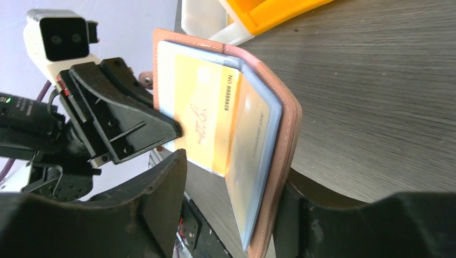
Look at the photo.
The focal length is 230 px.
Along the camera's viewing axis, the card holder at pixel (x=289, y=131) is 8.8 centimetres out.
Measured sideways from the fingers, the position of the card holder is 2.6 centimetres right.
